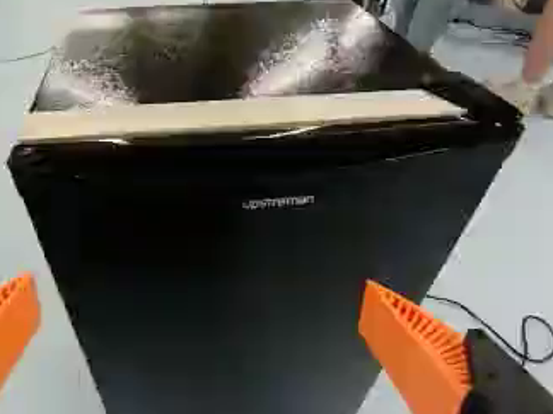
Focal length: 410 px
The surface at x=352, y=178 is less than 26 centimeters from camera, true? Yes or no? No
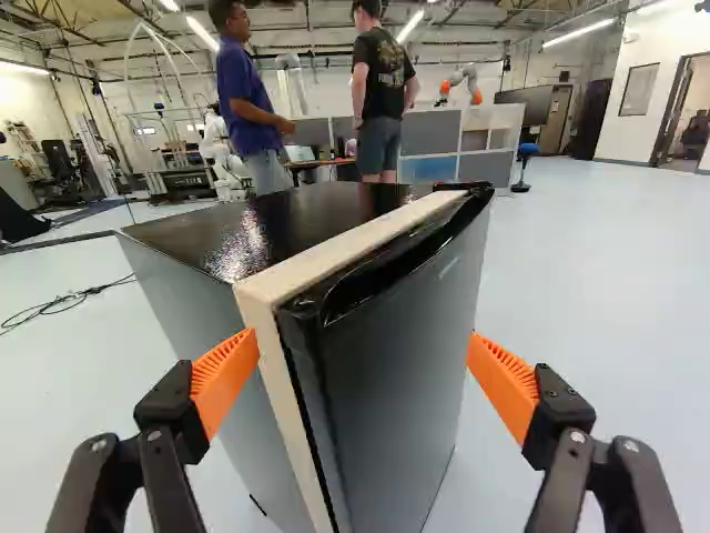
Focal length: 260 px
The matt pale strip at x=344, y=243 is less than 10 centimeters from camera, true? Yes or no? No
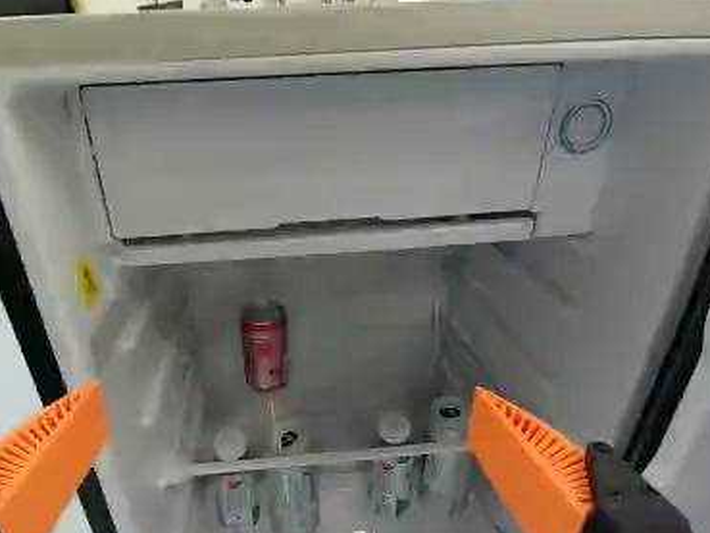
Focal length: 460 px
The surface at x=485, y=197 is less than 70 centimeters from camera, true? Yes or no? Yes
